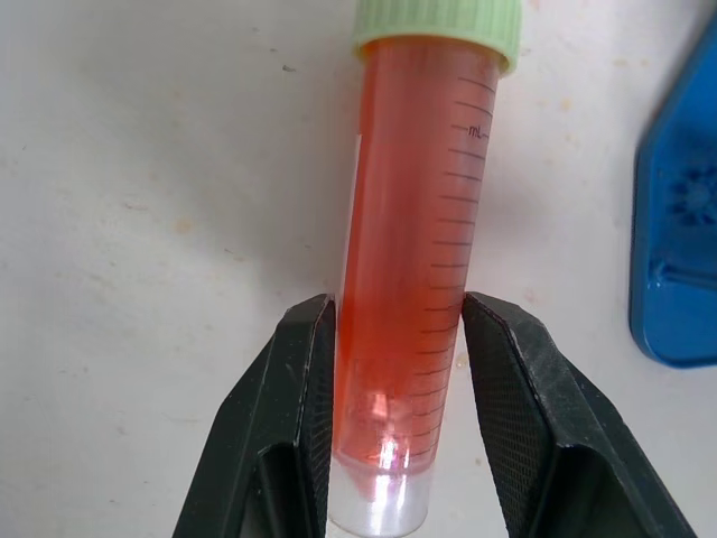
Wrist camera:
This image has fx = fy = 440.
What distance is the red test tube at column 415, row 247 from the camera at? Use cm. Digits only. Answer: 9.4
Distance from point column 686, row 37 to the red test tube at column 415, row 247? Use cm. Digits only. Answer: 9.7
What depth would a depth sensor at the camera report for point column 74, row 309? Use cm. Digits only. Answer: 10.6
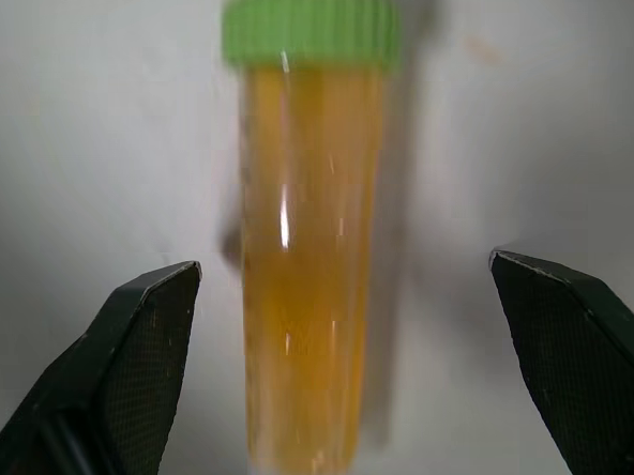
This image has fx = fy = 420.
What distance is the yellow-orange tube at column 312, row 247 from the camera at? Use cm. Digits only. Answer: 8.5
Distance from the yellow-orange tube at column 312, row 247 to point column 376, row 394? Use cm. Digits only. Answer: 5.7
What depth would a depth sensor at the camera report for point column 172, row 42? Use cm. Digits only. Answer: 9.9
